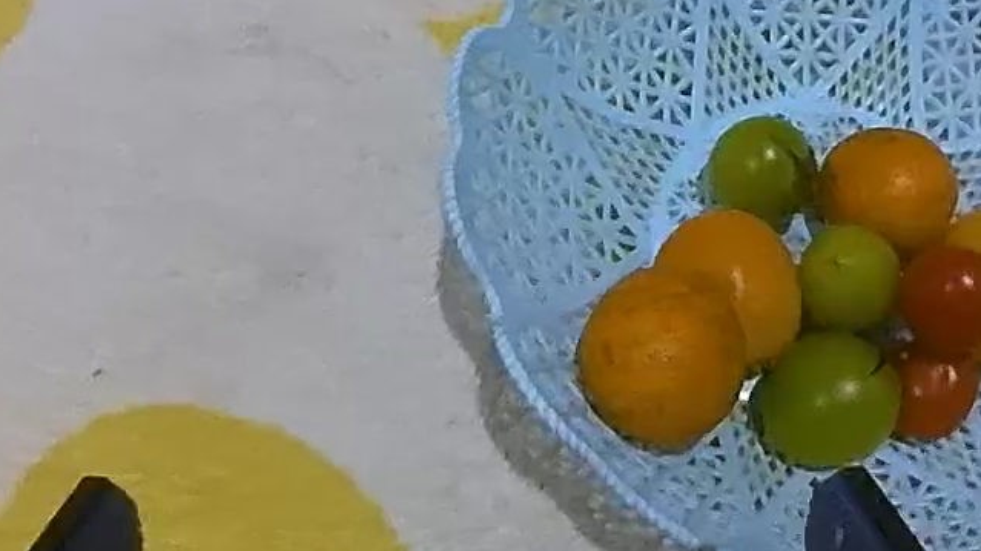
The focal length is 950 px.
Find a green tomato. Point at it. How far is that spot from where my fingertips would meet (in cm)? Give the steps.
Where the fingertips would meet: at (472, 472), depth ≈ 13.1 cm
Green tomato: at (852, 269), depth ≈ 21.6 cm
Ahead = object depth − fingertip depth = 21.6 − 13.1 = 8.5 cm
Right of the fingertips ≈ 9.2 cm
Down from the fingertips ≈ -2.4 cm
Straight-line distance = √(ahead² + right² + down²) = √(8.5² + 9.2² + (-2.4)²) = 12.8 cm
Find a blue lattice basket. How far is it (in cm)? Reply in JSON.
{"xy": [835, 5], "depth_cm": 27.9}
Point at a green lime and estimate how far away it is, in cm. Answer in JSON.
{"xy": [828, 401], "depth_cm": 21.0}
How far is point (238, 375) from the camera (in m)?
0.25
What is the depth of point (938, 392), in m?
0.22
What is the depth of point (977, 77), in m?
0.27
